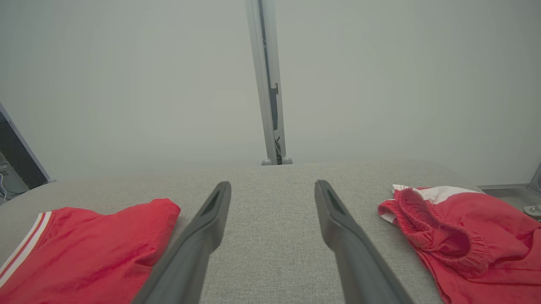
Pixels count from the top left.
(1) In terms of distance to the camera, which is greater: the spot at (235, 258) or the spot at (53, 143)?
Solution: The spot at (53, 143).
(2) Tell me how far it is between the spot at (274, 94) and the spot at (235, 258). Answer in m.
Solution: 0.566 m.
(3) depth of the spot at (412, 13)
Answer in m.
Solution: 0.542 m.
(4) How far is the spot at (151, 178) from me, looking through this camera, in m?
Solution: 0.493 m.
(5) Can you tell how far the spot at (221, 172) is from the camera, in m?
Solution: 0.474 m.
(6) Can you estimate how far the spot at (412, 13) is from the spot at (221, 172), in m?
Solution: 0.660 m.
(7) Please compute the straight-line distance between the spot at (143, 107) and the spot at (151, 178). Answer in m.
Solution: 0.374 m.
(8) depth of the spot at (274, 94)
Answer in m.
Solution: 0.690 m.
